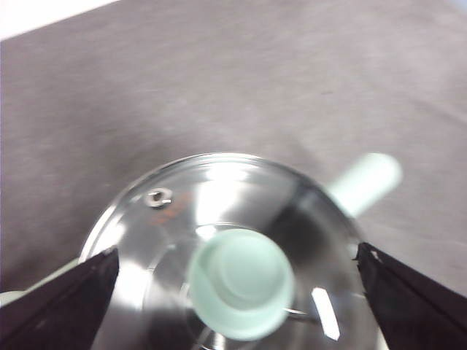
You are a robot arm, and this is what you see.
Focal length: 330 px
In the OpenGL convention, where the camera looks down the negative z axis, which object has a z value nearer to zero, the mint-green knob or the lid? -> The mint-green knob.
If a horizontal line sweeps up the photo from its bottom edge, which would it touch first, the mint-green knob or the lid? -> The mint-green knob.
